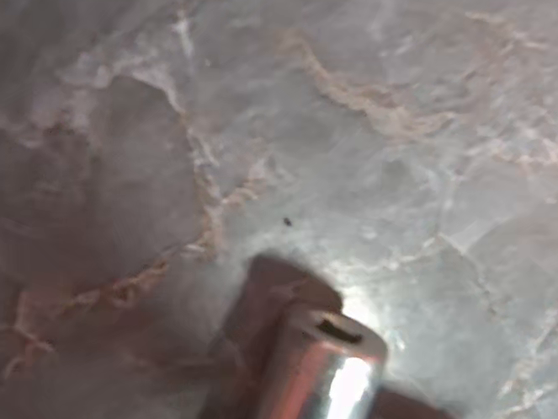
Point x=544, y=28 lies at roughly 3.8 in from the camera.
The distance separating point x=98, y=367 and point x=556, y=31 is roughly 3.5 in.
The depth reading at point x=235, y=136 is 3.3 in.
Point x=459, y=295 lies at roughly 4.1 in from the camera.
